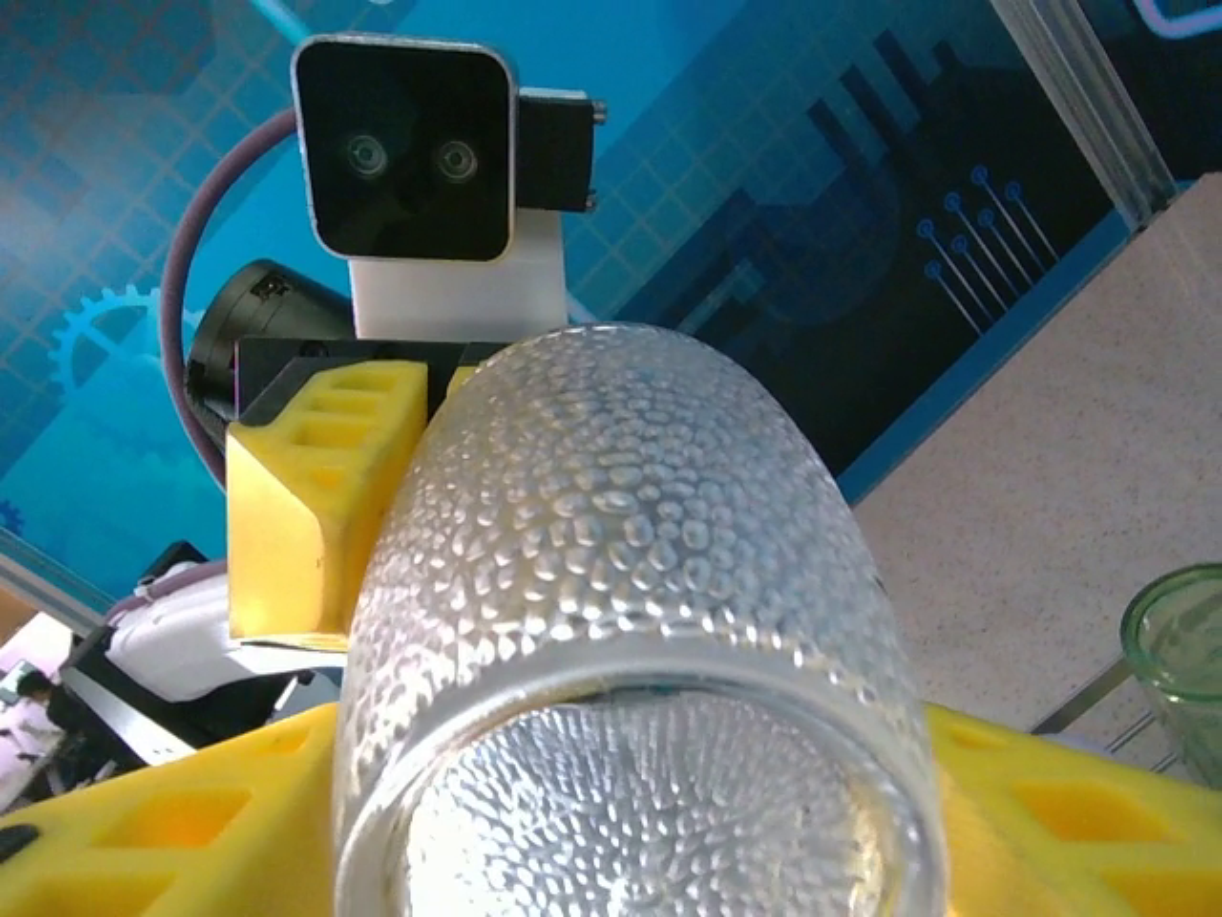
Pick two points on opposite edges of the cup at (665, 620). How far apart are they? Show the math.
Physical size ≈ 5.5 cm
Edge pixels: (356, 620), (892, 620)
Size in pixels = 892 - 356 = 536 px
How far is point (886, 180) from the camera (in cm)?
72.8
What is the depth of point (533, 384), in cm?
9.5
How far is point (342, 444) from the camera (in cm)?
11.5
